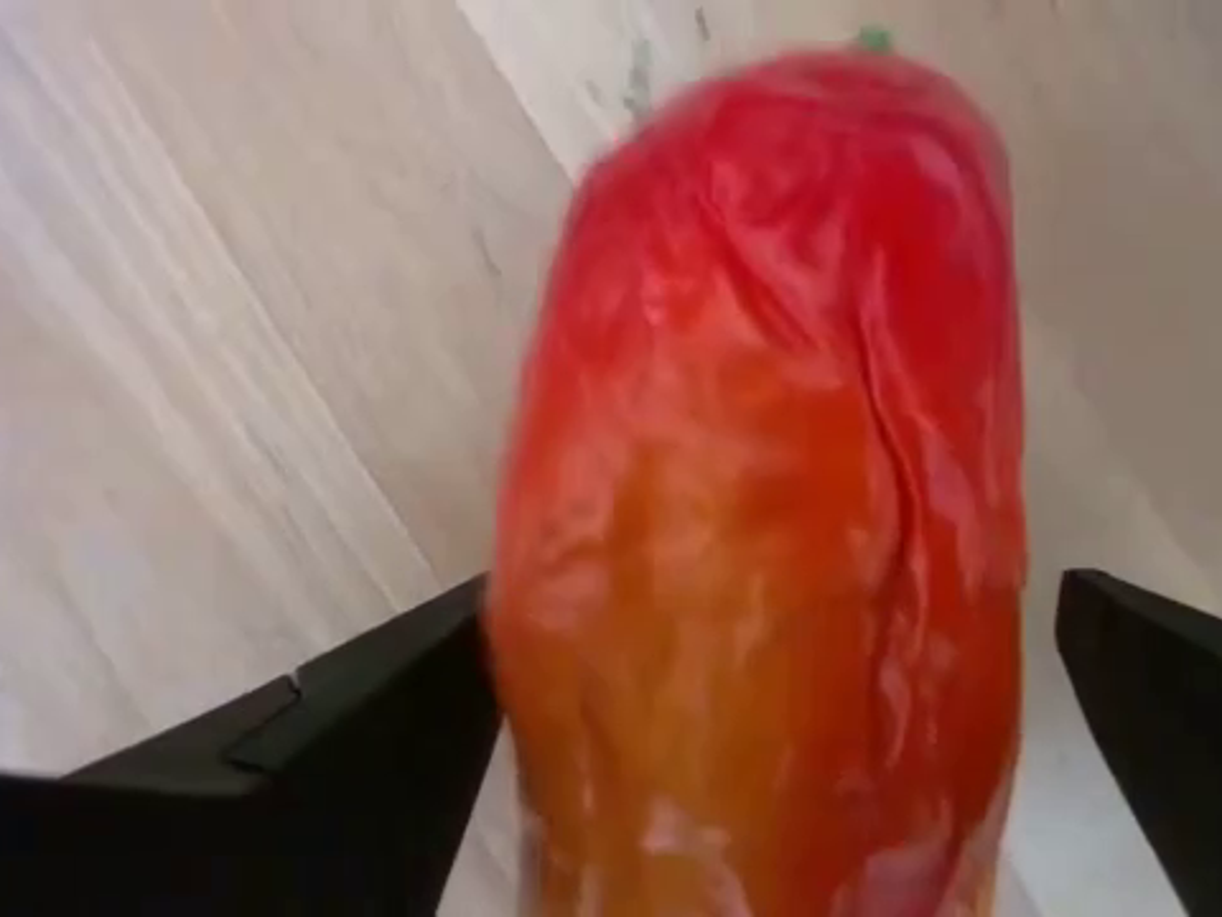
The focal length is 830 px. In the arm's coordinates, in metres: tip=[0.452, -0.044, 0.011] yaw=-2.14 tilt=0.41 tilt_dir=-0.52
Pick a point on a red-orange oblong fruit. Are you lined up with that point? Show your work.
Red-orange oblong fruit: at (759, 571)
Spot straight below the gripper: (784, 600)
Gap right in the image ≈ -0.005 m
Gap up in the image ≈ 0.008 m
Image right, in the arm's axes = (cos(yaw), sin(yaw)) = (cos(-2.14), sin(-2.14)) = (-0.539, -0.842)
Image up, in the arm's axes = (-sin(yaw), cos(yaw)) = (0.842, -0.539)
Move = gap right × image right + gap up × image up = -0.005 × (-0.539, -0.842) + 0.008 × (0.842, -0.539) = (0.009, 0.000) m
New position = tip + move = (0.452, -0.044) + (0.009, 0.000) = (0.461, -0.044) m
Length of the move = √(0.009² + 0.000²) = 0.009 m
Lined up (within 0.02 m)? 0.009 < 0.02, so yes
